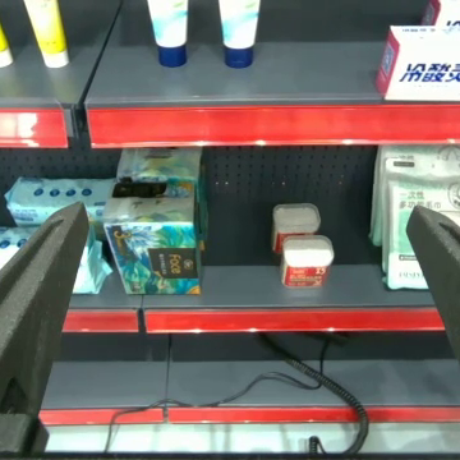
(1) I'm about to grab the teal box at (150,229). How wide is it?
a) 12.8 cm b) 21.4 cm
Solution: a)
